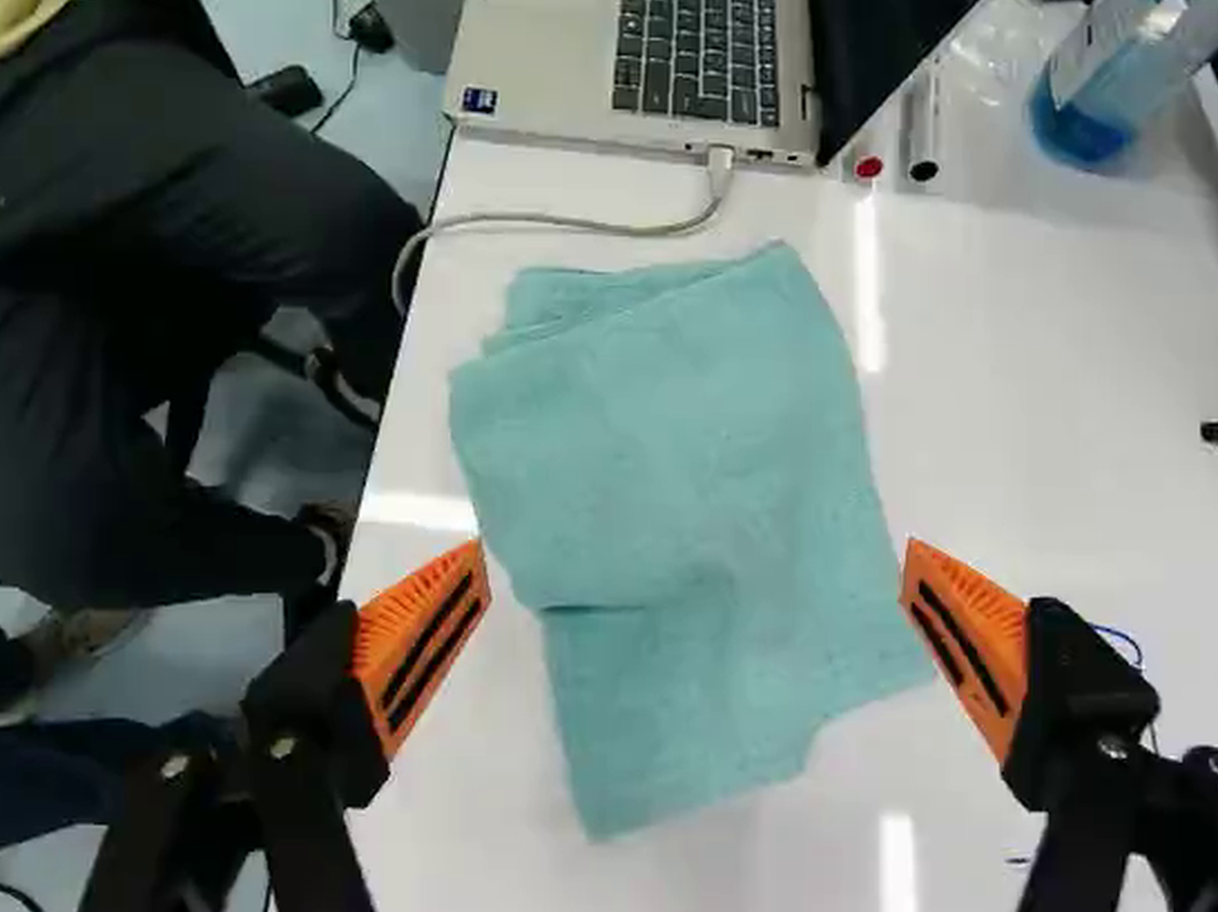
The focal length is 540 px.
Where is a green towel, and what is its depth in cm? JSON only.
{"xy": [679, 527], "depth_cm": 21.9}
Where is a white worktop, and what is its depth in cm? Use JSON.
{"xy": [1067, 440], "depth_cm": 29.4}
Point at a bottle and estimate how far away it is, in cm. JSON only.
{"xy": [1145, 16], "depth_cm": 28.6}
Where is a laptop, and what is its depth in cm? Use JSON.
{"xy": [665, 1], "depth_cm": 35.0}
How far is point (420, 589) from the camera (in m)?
0.15
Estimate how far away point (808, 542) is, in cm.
24.2
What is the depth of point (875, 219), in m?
0.33
